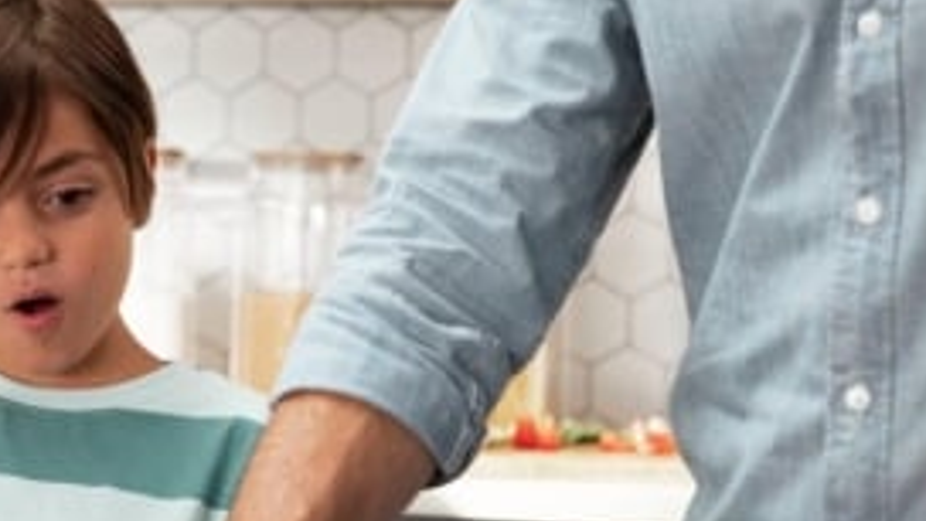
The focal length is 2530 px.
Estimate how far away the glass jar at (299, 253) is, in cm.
299.4
